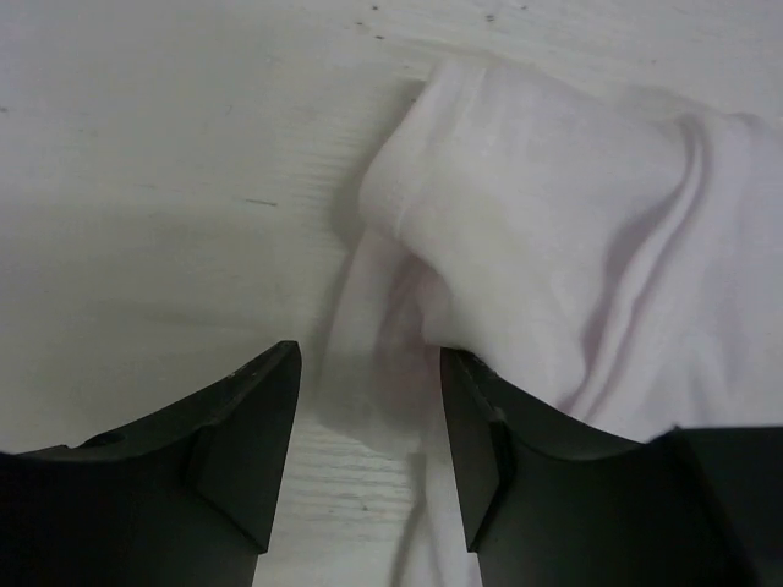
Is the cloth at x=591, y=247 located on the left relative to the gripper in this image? no
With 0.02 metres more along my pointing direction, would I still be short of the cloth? yes
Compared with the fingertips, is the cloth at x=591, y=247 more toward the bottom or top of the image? top
